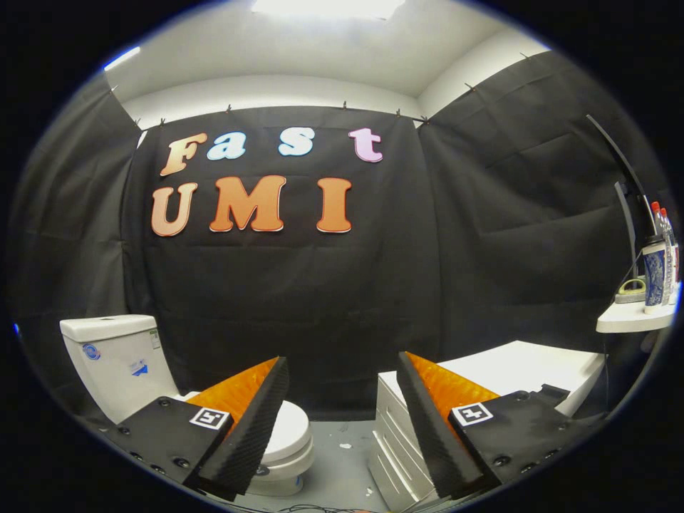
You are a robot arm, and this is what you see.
From the camera's viewpoint, is the spot at [194, 250] closer in than the spot at [417, 197]?
Yes

How far back from the lens is the spot at [318, 280]?
Approximately 120.8 cm

Estimate the real-world distance between the spot at [194, 250] and the spot at [318, 280].
Approximately 75.9 cm

Could you estimate how far the spot at [348, 390] is from the camera?
Approximately 117.4 cm

Not the pixel distance, the real one: how far is the spot at [417, 197] from the spot at [254, 295]?
Approximately 114.9 cm

Depth of the spot at [405, 191] from the viewer?
Approximately 131.0 cm

Depth of the spot at [254, 295] from the viewer?
Approximately 115.9 cm

How much distance separates the camera from the spot at [243, 315]?
Approximately 114.4 cm

